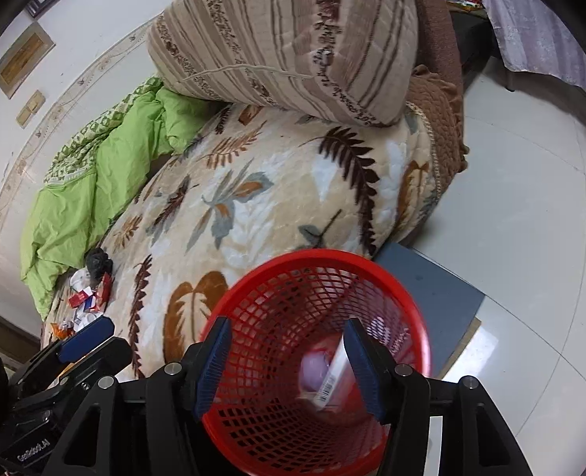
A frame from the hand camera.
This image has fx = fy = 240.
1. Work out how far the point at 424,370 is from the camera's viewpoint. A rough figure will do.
About 12 cm
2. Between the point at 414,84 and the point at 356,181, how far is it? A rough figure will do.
About 24 cm
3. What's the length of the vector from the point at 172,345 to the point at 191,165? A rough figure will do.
About 43 cm
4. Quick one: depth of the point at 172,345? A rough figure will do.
About 25 cm
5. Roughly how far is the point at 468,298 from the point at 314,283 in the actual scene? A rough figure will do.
About 25 cm
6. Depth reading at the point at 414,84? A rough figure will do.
About 31 cm
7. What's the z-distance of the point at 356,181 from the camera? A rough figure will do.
About 29 cm
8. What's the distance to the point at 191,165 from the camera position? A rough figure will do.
About 53 cm
